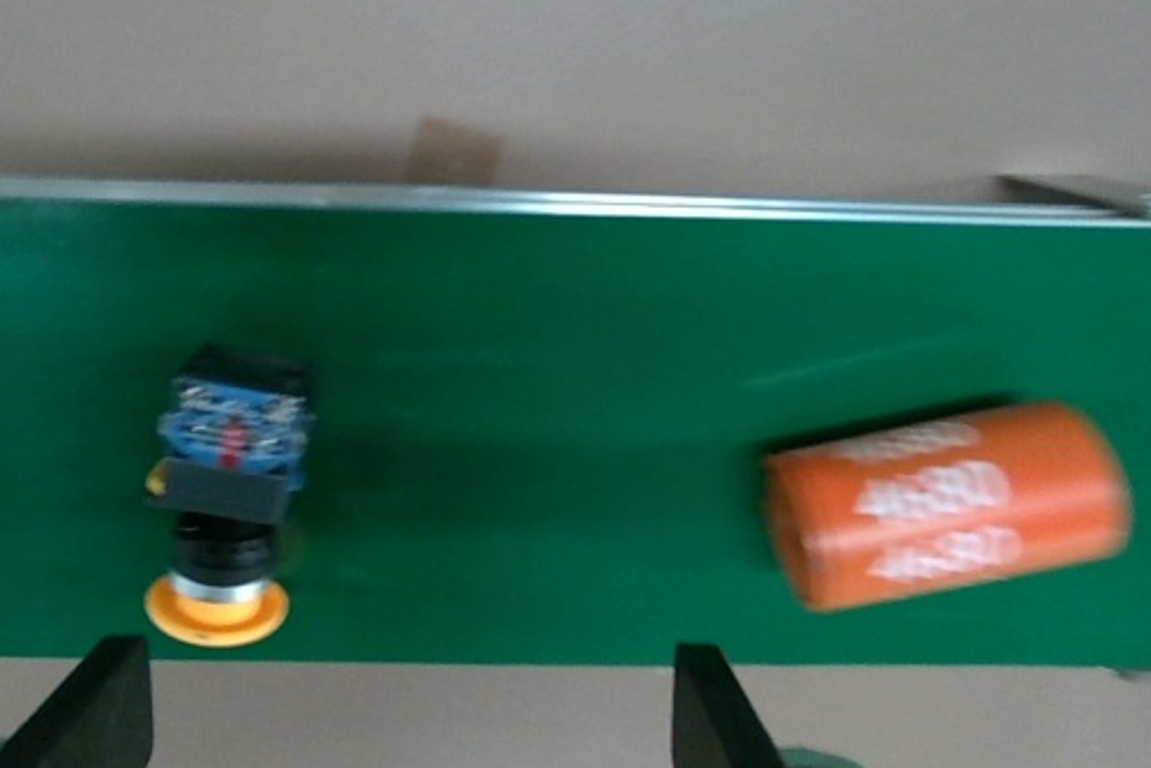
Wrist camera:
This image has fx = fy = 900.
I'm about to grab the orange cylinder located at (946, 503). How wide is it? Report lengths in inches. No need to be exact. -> 2in
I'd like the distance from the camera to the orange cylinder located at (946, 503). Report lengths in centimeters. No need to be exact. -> 25cm
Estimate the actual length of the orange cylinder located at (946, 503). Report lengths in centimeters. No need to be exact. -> 10cm
